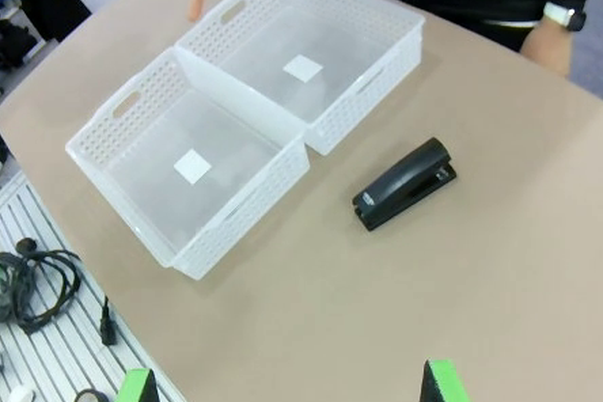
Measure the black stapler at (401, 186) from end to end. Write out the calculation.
Physical size: about 11.6 cm
Opposite edges: (358, 217), (448, 154)
Apparent size = sqrt((448 - 358)^2 + (217 - 154)^2) = 110 px
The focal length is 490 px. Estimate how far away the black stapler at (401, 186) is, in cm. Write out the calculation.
Depth = focal length * physical size / apparent size = 490 * 11.6 / 110 = 51.7 cm
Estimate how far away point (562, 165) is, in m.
0.492
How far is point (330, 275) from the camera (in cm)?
52.3
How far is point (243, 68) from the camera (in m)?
0.704
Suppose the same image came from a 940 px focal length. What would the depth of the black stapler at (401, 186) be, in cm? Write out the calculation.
Depth = focal length * physical size / apparent size = 940 * 11.6 / 110 = 99.1 cm
